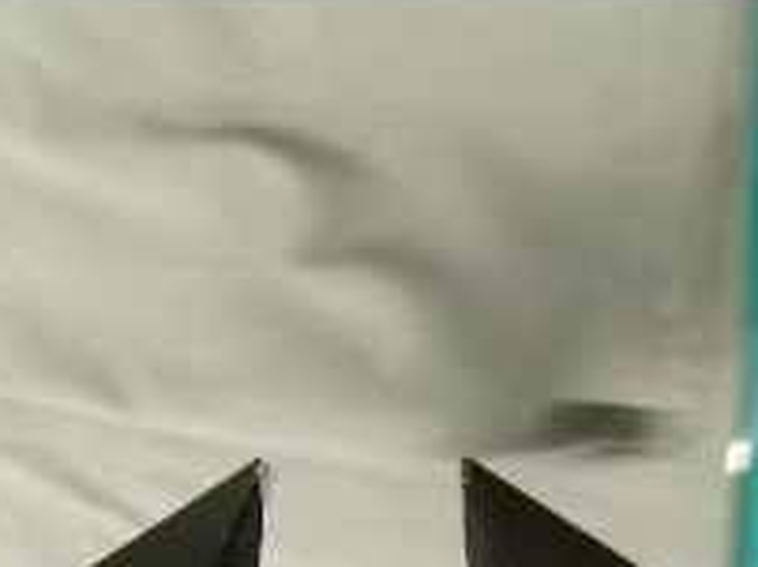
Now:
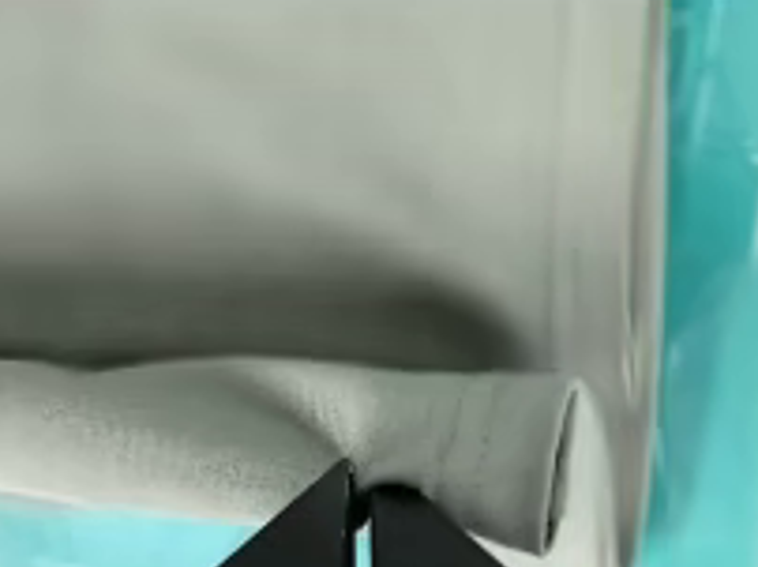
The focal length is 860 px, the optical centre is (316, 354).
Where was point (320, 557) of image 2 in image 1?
on the gripper
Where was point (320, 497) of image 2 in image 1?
on the gripper
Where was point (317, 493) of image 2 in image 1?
on the gripper
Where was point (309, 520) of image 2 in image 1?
on the gripper
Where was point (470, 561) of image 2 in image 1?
on the gripper
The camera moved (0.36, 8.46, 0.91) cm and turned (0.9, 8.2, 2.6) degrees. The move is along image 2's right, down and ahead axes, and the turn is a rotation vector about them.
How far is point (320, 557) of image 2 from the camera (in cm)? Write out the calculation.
Match in image 1: it moves with the camera, so can't triangulate
Estimated depth ≈ 12.2 cm
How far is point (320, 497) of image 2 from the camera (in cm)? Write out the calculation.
Match in image 1: it moves with the camera, so can't triangulate
Estimated depth ≈ 14.6 cm
